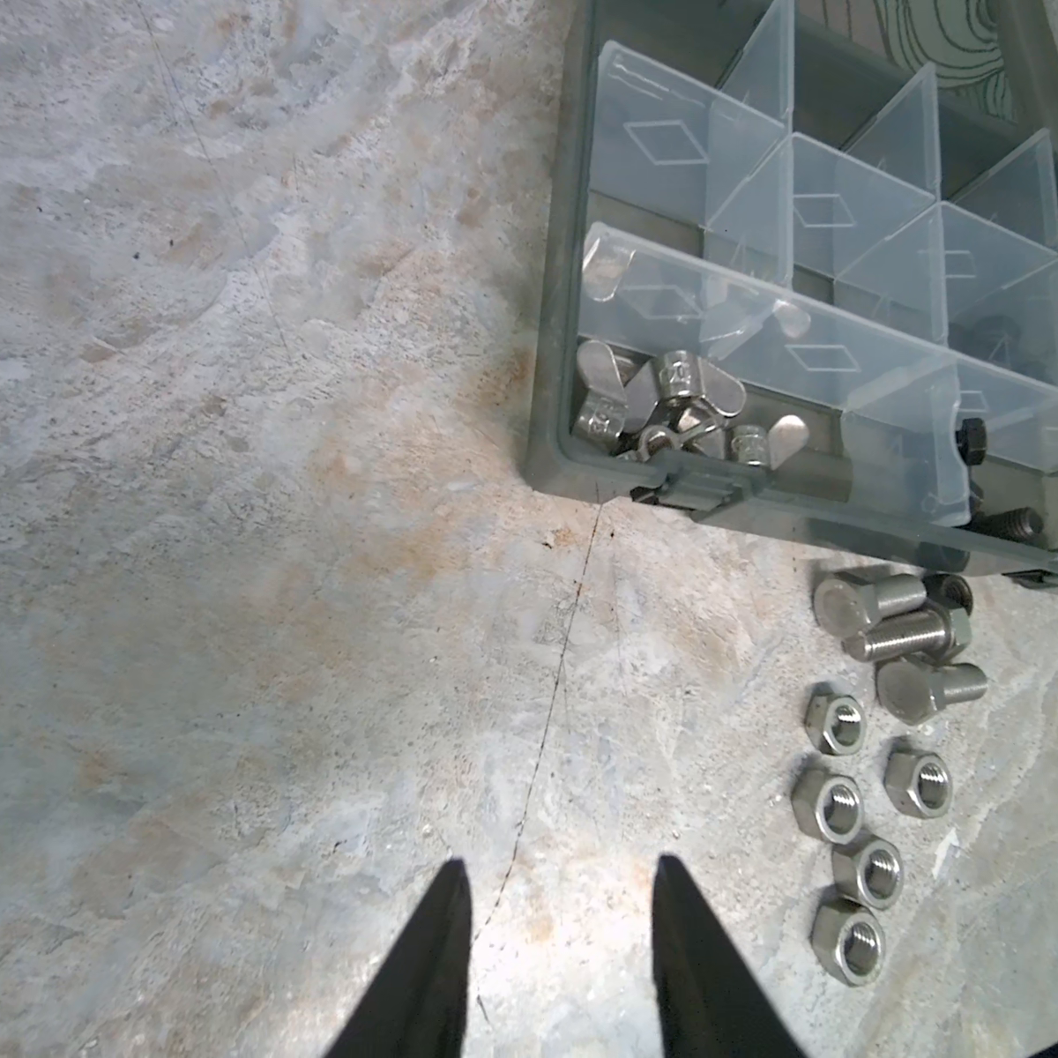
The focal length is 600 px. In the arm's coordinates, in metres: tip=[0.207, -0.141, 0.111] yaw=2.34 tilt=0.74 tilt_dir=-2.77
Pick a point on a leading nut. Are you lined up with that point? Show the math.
Leading nut: pixel (823, 795)
Where the gripper would land if lowered straight down: (447, 778)
Offset right in the picture ≈ 0.142 m
Offset up in the picture ≈ -0.014 m
Picture right, in the arm's axes = (cos(yaw), sin(yaw)) = (cos(2.34), sin(2.34)) = (-0.696, 0.718)
Picture up, in the arm's axes = (-sin(yaw), cos(yaw)) = (-0.718, -0.696)
Move = offset right · picture right + offset up · picture up = 0.142 · (-0.696, 0.718) + (-0.014) · (-0.718, -0.696) = (-0.089, 0.112) m
Goal = tip + move = (0.207, -0.141) + (-0.089, 0.112) = (0.118, -0.029) m
Length of the move = √((-0.089)² + 0.112²) = 0.143 m
Lined up (within 0.02 m)? 0.143 ≥ 0.02, so no
